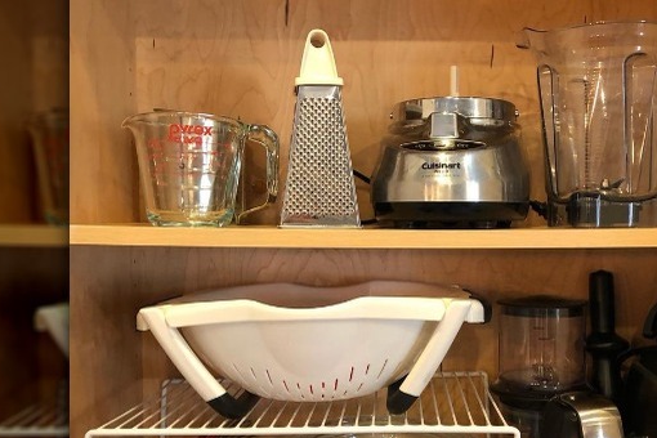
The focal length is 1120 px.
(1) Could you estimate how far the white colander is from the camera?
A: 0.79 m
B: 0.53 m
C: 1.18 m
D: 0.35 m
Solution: C
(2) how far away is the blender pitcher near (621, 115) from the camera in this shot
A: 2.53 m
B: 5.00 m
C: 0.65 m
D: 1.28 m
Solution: D
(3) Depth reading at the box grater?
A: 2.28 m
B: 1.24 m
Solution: B
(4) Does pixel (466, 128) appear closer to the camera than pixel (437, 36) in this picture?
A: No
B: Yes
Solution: B
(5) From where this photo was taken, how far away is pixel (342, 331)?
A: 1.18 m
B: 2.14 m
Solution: A
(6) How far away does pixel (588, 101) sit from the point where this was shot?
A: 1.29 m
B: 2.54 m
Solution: A
